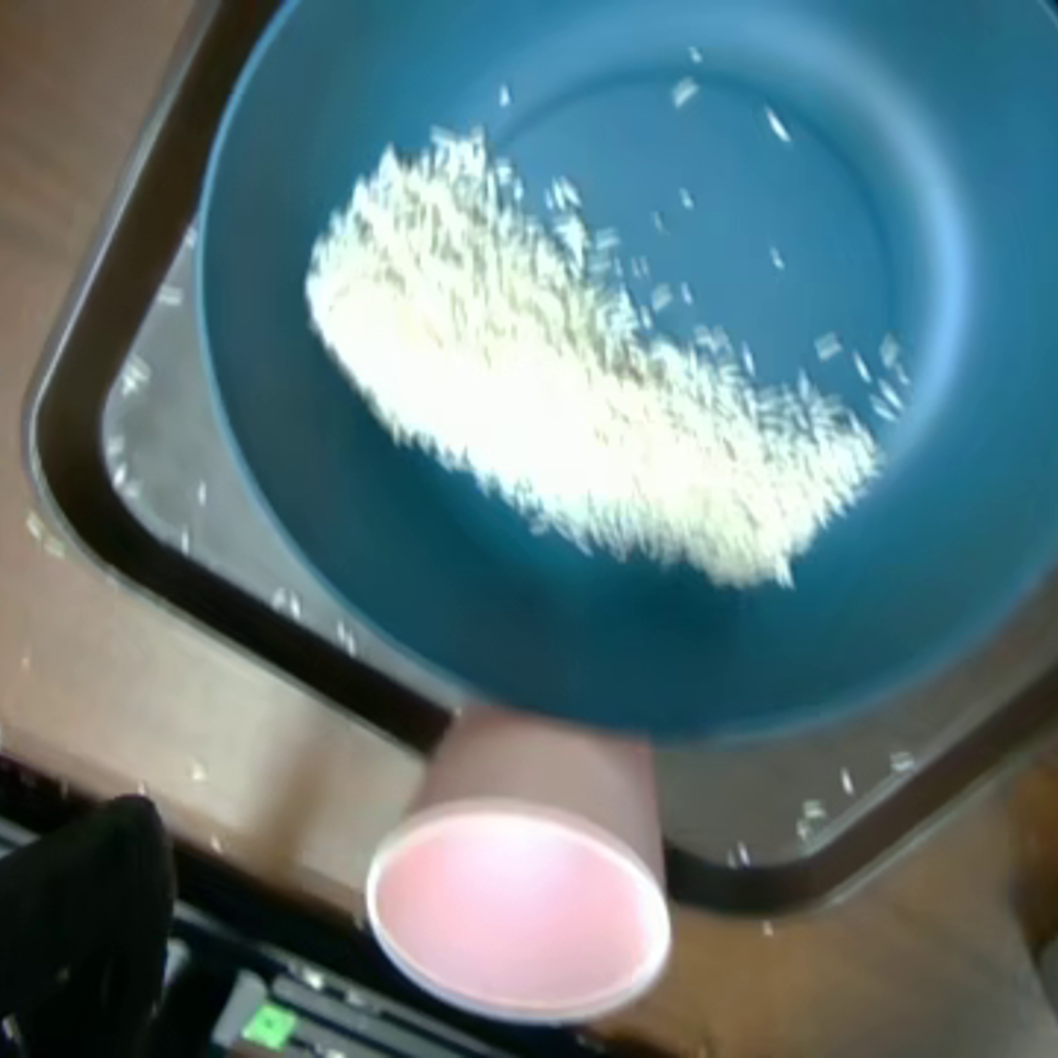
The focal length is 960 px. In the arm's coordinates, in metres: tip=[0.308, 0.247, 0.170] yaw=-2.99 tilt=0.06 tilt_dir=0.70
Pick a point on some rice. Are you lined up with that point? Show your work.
Rice: pixel (674, 465)
Going straight down, the gripper lands at: (659, 365)
Offset right in the picture ≈ 0.005 m
Offset up in the picture ≈ -0.028 m
Picture right, in the arm's axes = (cos(yaw), sin(yaw)) = (cos(-2.99), sin(-2.99)) = (-0.989, -0.151)
Picture up, in the arm's axes = (-sin(yaw), cos(yaw)) = (0.151, -0.989)
Move = offset right × picture right + offset up × picture up = 0.005 × (-0.989, -0.151) + (-0.028) × (0.151, -0.989) = (-0.009, 0.027) m
New position = tip + move = (0.308, 0.247) + (-0.009, 0.027) = (0.299, 0.274) m
Distance to move = √((-0.009)² + 0.027²) = 0.028 m
Lined up (within 0.02 m)? 0.028 ≥ 0.02, so no
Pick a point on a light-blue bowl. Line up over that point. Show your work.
Light-blue bowl: pixel (941, 204)
Going straight down, the gripper lands at: (659, 365)
Offset right in the picture ≈ 0.066 m
Offset up in the picture ≈ 0.042 m
Picture right, in the arm's axes = (cos(yaw), sin(yaw)) = (cos(-2.99), sin(-2.99)) = (-0.989, -0.151)
Picture up, in the arm's axes = (-sin(yaw), cos(yaw)) = (0.151, -0.989)
Move = offset right × picture right + offset up × picture up = 0.066 × (-0.989, -0.151) + 0.042 × (0.151, -0.989) = (-0.059, -0.052) m
New position = tip + move = (0.308, 0.247) + (-0.059, -0.052) = (0.249, 0.195) m
Distance to move = √((-0.059)² + (-0.052)²) = 0.079 m
Already lined up (within 0.02 m)? 0.079 ≥ 0.02, so no
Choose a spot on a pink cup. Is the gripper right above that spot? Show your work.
Pink cup: pixel (518, 868)
Going straight down, the gripper lands at: (659, 365)
Offset right in the picture ≈ -0.034 m
Offset up in the picture ≈ -0.123 m
Picture right, in the arm's axes = (cos(yaw), sin(yaw)) = (cos(-2.99), sin(-2.99)) = (-0.989, -0.151)
Picture up, in the arm's axes = (-sin(yaw), cos(yaw)) = (0.151, -0.989)
Move = offset right × picture right + offset up × picture up = -0.034 × (-0.989, -0.151) + (-0.123) × (0.151, -0.989) = (0.015, 0.127) m
New position = tip + move = (0.308, 0.247) + (0.015, 0.127) = (0.323, 0.374) m
Distance to move = √(0.015² + 0.127²) = 0.128 m
Lined up (within 0.02 m)? 0.128 ≥ 0.02, so no
